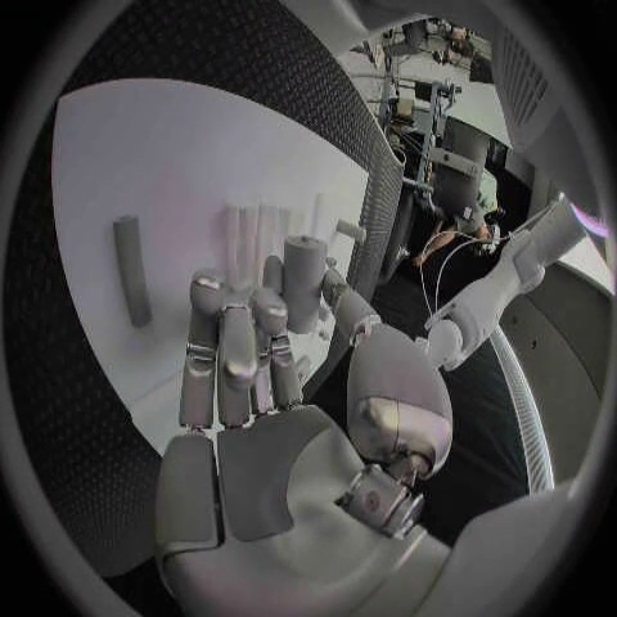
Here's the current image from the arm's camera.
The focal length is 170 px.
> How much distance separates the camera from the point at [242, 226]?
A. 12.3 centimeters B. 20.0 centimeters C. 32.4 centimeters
A
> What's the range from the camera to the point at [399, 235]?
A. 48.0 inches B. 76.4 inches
A
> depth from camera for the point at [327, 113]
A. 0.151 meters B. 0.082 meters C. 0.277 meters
A
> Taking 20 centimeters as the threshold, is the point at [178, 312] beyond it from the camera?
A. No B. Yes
A
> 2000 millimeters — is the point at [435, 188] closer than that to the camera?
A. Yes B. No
A
